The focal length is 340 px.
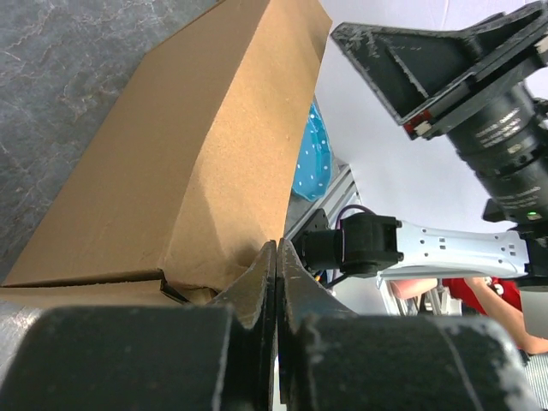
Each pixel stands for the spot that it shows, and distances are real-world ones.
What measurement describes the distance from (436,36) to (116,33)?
0.902 ft

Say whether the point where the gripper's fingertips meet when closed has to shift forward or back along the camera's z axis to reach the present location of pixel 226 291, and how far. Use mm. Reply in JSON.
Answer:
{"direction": "back", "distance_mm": 59}

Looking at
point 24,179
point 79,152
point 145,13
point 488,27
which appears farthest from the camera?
point 145,13

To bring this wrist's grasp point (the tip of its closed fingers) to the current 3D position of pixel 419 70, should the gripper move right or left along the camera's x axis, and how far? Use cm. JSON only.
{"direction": "right", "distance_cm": 9.6}

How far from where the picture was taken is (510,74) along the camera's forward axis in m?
0.201

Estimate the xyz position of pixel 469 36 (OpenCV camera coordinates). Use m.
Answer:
(0.117, -0.105, 0.204)

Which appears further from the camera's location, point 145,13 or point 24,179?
point 145,13

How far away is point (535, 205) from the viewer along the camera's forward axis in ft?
0.792

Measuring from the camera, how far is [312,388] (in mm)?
30

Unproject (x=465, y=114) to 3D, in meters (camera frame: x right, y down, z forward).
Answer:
(0.121, -0.060, 0.215)

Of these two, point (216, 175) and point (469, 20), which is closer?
point (216, 175)

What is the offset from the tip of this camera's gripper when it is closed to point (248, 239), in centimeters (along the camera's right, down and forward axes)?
(-1.2, -0.4, 0.4)

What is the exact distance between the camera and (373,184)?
2.589 feet

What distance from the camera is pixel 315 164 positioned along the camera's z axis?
0.622 m

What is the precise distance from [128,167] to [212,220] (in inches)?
3.03

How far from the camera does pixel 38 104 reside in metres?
0.247

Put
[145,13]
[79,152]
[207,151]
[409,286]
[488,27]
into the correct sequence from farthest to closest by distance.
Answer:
[409,286]
[145,13]
[79,152]
[488,27]
[207,151]

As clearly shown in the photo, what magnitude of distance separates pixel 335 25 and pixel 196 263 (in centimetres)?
65.9

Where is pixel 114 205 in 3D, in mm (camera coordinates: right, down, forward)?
(-82, -1, 167)

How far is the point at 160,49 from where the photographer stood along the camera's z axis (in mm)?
307

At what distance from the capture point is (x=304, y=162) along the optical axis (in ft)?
1.934

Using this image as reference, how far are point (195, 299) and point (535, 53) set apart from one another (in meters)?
0.230

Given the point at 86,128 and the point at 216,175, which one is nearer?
the point at 216,175

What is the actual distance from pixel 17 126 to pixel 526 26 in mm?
335

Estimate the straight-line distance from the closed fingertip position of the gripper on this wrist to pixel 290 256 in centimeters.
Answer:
2.8

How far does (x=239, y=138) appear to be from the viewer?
16.0 centimetres

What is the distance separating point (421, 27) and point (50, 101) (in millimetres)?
599
